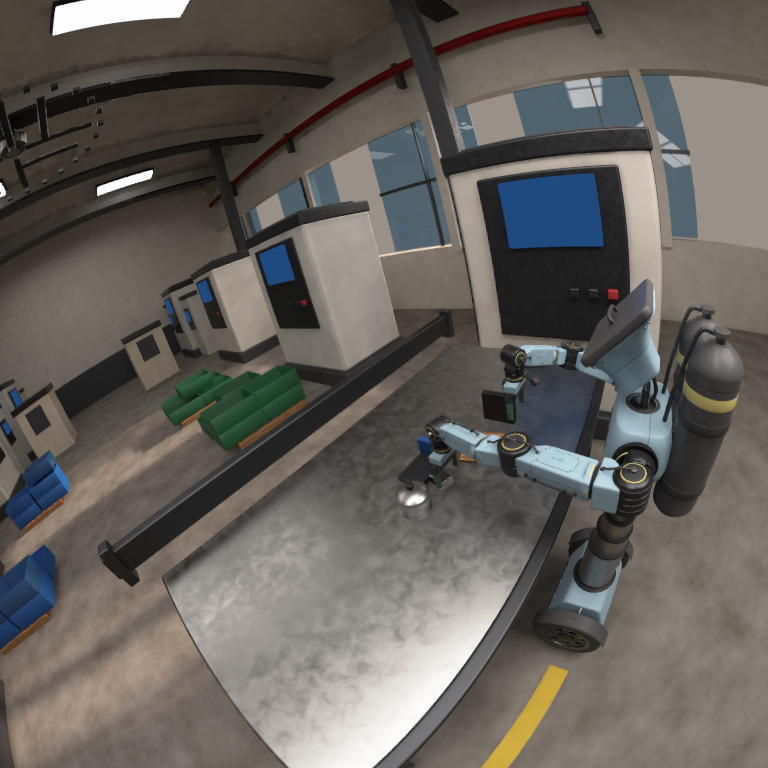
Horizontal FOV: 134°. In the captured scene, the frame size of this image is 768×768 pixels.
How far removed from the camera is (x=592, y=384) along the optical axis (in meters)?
1.44

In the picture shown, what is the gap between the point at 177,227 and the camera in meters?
9.36

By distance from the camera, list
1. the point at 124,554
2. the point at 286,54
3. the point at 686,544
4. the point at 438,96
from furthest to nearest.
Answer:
the point at 286,54 → the point at 438,96 → the point at 686,544 → the point at 124,554

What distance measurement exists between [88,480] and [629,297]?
618.0cm

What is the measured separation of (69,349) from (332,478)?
11.70 meters

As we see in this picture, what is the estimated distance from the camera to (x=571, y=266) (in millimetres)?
1750

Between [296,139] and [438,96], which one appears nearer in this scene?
[438,96]

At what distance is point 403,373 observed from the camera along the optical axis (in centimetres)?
406.9

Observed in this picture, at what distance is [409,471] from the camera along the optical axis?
4.054 ft

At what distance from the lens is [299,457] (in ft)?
9.83

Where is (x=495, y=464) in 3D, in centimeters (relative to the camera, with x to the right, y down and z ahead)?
(29.9, 21.6, 82.9)

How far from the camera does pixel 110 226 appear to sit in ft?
24.48

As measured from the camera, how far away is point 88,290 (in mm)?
7384

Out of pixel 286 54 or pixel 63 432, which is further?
pixel 63 432

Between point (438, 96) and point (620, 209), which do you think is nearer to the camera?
point (620, 209)

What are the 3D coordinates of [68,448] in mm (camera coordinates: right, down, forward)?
(-7233, 1479, 4942)

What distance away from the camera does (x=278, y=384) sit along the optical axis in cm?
364.8

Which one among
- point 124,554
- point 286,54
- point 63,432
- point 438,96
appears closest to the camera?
point 124,554

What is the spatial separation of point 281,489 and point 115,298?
11.48 m

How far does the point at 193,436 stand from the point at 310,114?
702.7 centimetres

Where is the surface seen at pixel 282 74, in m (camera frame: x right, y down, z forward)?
(-1.859, -5.668, 3.896)

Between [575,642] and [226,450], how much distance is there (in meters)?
3.45

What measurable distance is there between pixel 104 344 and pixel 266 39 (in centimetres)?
1001.1
